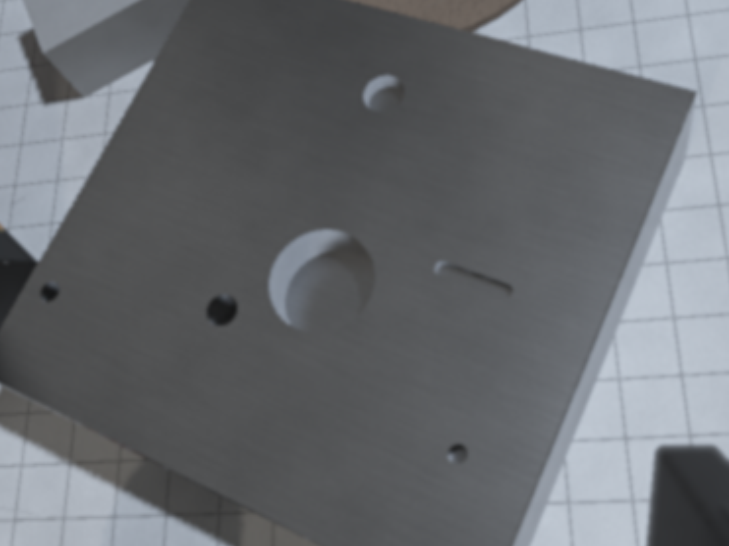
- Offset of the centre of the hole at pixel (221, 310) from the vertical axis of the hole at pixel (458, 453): 8 cm
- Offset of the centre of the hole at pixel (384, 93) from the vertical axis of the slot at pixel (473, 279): 6 cm
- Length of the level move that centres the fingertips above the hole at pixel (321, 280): 8 cm
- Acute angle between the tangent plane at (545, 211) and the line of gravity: 90°
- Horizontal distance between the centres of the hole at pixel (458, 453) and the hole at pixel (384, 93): 11 cm
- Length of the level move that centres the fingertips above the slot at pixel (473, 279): 8 cm
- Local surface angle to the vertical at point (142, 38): 0°
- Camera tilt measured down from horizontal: 66°
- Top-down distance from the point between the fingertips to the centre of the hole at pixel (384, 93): 14 cm
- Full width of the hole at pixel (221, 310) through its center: 1 cm
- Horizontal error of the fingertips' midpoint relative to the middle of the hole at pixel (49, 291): 14 cm
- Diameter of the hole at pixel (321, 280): 3 cm
